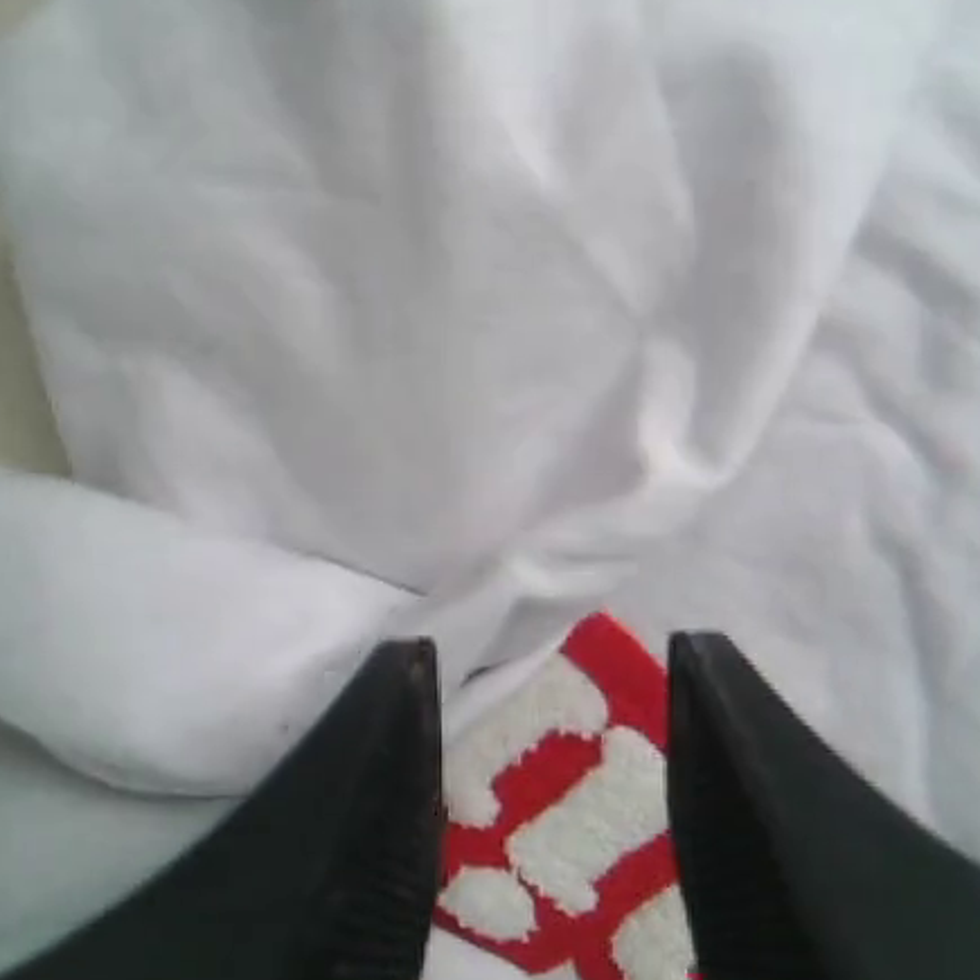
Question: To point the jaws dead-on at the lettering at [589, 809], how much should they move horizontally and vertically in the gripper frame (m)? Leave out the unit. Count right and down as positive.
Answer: [0.008, 0.070]

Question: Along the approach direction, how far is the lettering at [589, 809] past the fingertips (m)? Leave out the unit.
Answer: 0.070

